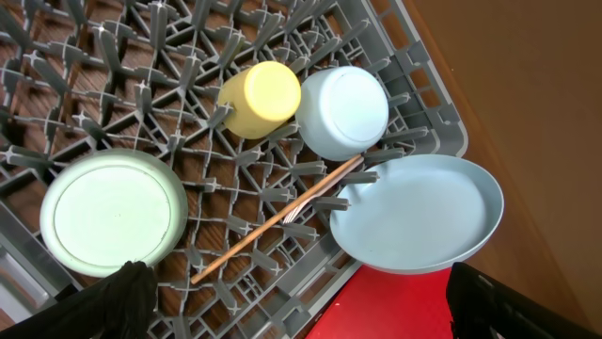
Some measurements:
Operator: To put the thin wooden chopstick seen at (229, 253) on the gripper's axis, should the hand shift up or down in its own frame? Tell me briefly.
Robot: Shift down.
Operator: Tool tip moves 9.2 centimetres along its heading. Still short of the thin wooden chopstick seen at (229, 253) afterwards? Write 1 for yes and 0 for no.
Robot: 1
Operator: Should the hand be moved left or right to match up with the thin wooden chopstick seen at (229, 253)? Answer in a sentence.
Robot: With the gripper as reference, the thin wooden chopstick seen at (229, 253) sits to the left.
